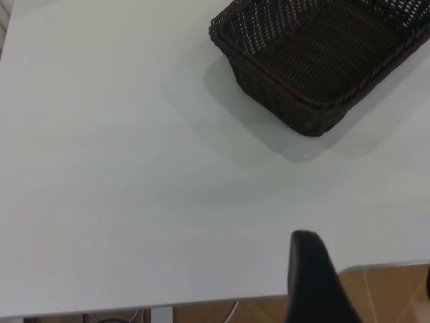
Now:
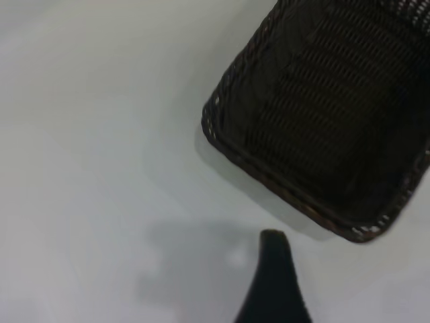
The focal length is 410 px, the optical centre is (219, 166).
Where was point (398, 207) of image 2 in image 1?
[356, 97]
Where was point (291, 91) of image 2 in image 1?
[290, 49]
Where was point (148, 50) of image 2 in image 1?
[182, 12]
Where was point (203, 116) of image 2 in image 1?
[211, 24]
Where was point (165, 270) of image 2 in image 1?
[156, 164]
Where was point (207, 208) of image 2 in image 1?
[202, 123]
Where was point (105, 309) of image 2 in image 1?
[96, 184]
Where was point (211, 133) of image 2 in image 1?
[214, 33]
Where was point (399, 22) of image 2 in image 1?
[387, 16]
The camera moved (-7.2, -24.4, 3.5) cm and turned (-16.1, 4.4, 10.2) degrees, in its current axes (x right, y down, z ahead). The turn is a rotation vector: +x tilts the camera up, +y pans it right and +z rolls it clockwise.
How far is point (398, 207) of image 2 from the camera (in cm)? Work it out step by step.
Match in image 1: (356, 97)
Lens distortion: small
Corrected for the turn = (356, 97) rotated by (16.1, -4.4, -10.2) degrees = (308, -51)
Parallax in y = -51 - 207 = -258 px
Pixels from centre = -51 - 166 = -217 px
Depth = (focal length × move down - pixels from centre × move ahead) / parallax = (410 × (-24.4) - (-217) × 3.5) / (-258) = (-10004 - (-759.5)) / (-258) = -9244.5 / (-258) = 35.8 cm
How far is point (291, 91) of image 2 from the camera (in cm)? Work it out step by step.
Match in image 1: (290, 49)
Lens distortion: small
Corrected for the turn = (290, 49) rotated by (16.1, -4.4, -10.2) degrees = (230, -98)
Parallax in y = -98 - 91 = -189 px
Pixels from centre = -98 - 166 = -264 px
Depth = (focal length × move down - pixels from centre × move ahead) / parallax = (410 × (-24.4) - (-264) × 3.5) / (-189) = (-10004 - (-924)) / (-189) = -9080 / (-189) = 48.0 cm
